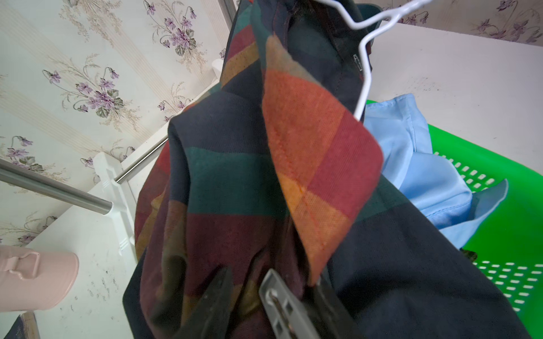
Q: Okay, how far behind point (x=264, y=296) does point (x=62, y=120) sit?
A: 30.9 centimetres
Q: What's the depth of point (x=124, y=83) in this frame?
A: 43.3 centimetres
Q: Tell me how far into the scene point (x=378, y=105) sits, measured from the camera.
A: 23.4 centimetres
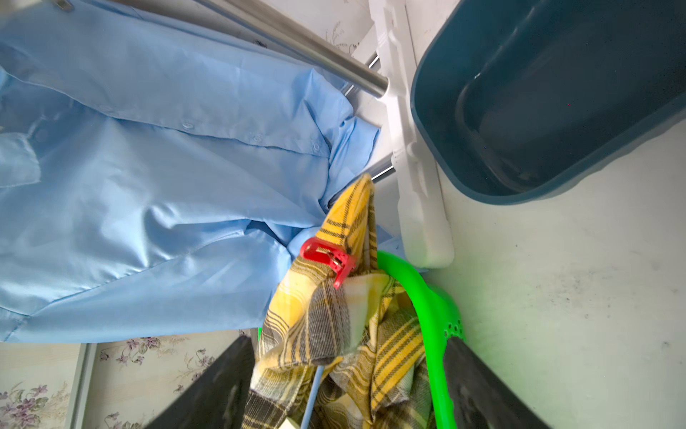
Q: Okay, how far behind the red clothespin located at (x=329, y=256) does point (x=478, y=302) sit?
A: 5.1 centimetres
Q: What's the depth of point (x=311, y=201) in this frame?
A: 37.5 centimetres
Q: Tell me how far into the scene point (x=471, y=92) sits, measured from the camera.
A: 25.1 centimetres
